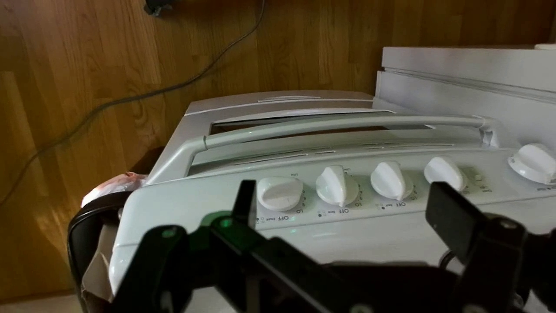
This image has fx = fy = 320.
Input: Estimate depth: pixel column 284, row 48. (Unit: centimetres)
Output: 116.6 centimetres.
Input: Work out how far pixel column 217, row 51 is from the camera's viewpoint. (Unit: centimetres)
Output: 113.3 centimetres.
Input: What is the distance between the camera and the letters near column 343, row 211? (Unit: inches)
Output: 14.4 inches.
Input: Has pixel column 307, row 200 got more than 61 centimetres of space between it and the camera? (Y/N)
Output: N.
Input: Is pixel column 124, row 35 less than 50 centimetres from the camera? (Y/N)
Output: N.
